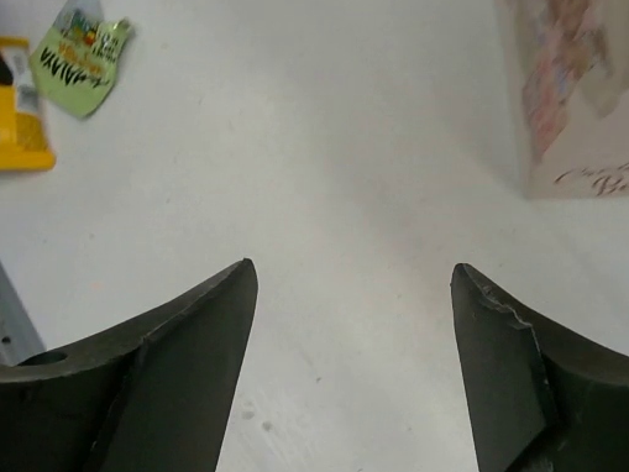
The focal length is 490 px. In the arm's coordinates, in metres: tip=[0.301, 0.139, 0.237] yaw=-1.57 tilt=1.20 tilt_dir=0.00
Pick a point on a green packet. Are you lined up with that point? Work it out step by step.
Green packet: at (74, 58)
Spot straight below the gripper: (366, 334)
Error right in the picture ≈ -0.257 m
Error up in the picture ≈ 0.230 m
Picture right, in the arm's axes = (cos(yaw), sin(yaw)) = (cos(-1.57), sin(-1.57)) = (0.001, -1.000)
Picture up, in the arm's axes = (-sin(yaw), cos(yaw)) = (1.000, 0.001)
Move = error right × picture right + error up × picture up = -0.257 × (0.001, -1.000) + 0.230 × (1.000, 0.001) = (0.230, 0.257) m
New position = tip + move = (0.301, 0.139) + (0.230, 0.257) = (0.531, 0.396) m
Distance to move = √(0.230² + 0.257²) = 0.345 m
Lined up (within 0.02 m)? 0.345 ≥ 0.02, so no
